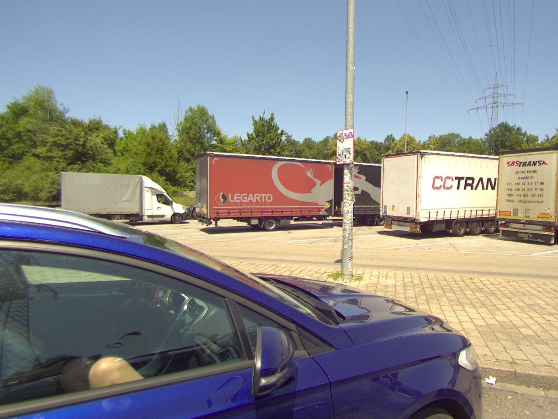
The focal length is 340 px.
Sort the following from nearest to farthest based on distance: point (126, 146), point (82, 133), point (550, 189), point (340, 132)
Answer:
1. point (340, 132)
2. point (550, 189)
3. point (82, 133)
4. point (126, 146)

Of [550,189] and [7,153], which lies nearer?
[550,189]

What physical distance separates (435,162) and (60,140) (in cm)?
3717

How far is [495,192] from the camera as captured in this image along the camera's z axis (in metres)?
15.5

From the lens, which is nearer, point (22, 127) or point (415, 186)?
point (415, 186)

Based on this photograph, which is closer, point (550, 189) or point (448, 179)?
point (550, 189)

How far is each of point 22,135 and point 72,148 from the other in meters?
12.1

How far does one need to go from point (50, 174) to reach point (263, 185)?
21628mm

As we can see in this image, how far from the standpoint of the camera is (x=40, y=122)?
43101 millimetres

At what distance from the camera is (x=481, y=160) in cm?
1740

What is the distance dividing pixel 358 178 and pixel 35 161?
112 feet

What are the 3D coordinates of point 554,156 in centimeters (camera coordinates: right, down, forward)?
(1149, -212, 1356)

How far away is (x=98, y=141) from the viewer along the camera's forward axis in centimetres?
4106

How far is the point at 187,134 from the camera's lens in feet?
140

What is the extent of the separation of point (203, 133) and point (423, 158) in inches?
1232

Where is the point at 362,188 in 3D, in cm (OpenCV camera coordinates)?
(544, -132, 2211)

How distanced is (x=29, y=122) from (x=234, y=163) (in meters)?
36.5

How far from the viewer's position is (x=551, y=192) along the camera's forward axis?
1328 cm

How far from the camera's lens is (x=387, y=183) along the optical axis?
17.1m

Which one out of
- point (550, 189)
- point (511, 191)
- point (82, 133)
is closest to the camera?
point (550, 189)

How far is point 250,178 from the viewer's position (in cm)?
1862

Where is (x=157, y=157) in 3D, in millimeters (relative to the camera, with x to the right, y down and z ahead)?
(-12664, -5271, 37149)

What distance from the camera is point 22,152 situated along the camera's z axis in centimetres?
4431
